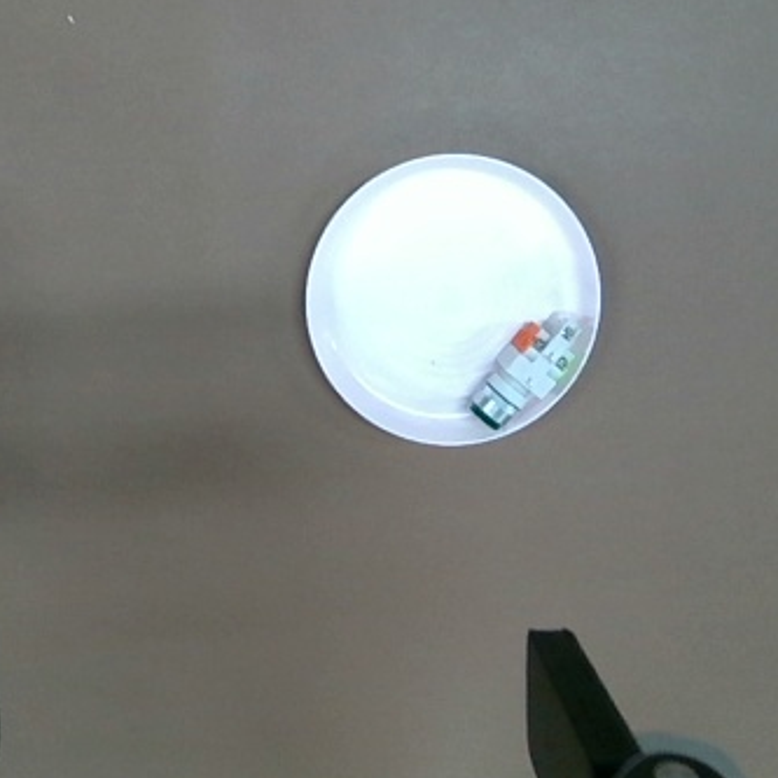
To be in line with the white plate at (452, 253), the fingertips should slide 0.10m right.
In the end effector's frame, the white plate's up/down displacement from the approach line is 0.05m up.
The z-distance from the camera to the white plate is 0.58m.
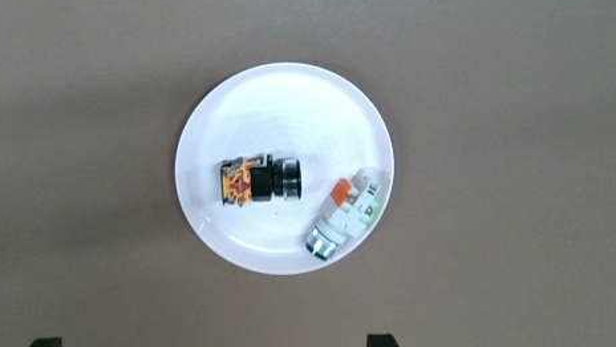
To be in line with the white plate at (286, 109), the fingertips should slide 0.05m right.
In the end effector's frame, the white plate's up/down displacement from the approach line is 0.07m up.
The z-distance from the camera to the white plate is 0.44m.
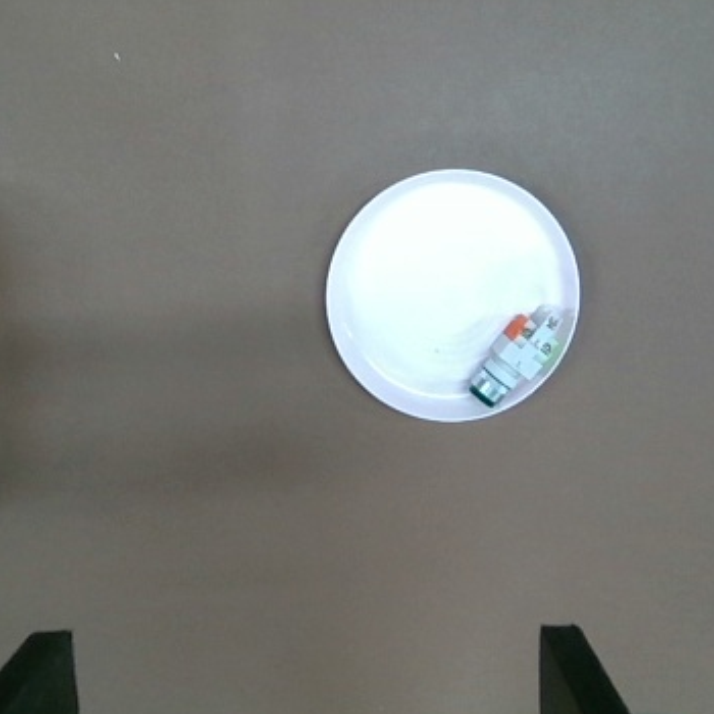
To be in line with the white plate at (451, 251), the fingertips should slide 0.08m right.
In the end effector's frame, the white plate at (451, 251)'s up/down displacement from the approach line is 0.09m up.
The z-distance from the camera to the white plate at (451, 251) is 0.58m.
